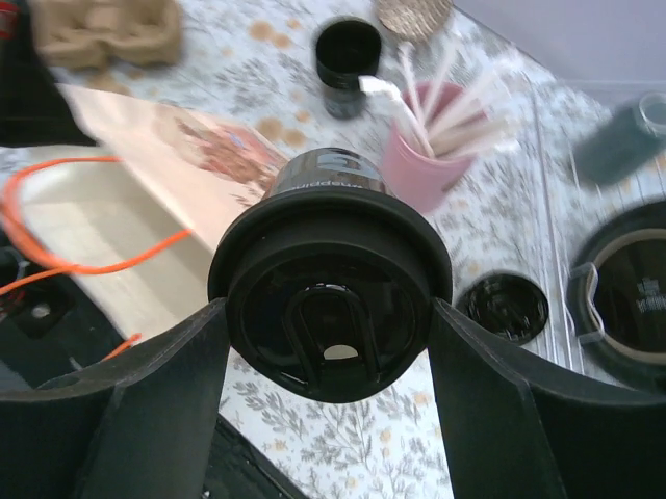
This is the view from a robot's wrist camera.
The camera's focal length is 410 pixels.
Okay, the surface at [289, 438] versus the surface at [200, 461]: which one's closer to the camera?
A) the surface at [289, 438]
B) the surface at [200, 461]
B) the surface at [200, 461]
Okay, the surface at [452, 164] versus the surface at [396, 385]: which one's closer to the camera?
A) the surface at [396, 385]
B) the surface at [452, 164]
B) the surface at [452, 164]
Okay, the surface at [149, 145] versus the surface at [519, 306]: which one's closer to the camera?
A) the surface at [519, 306]
B) the surface at [149, 145]
B) the surface at [149, 145]
What's the camera's distance to the surface at [163, 136]?
A) 1.324m
B) 0.356m
C) 0.854m
D) 0.551m
B) 0.356m
what's the real distance the surface at [452, 164] to the surface at [163, 136]
A) 0.284m
B) 0.497m
A) 0.284m
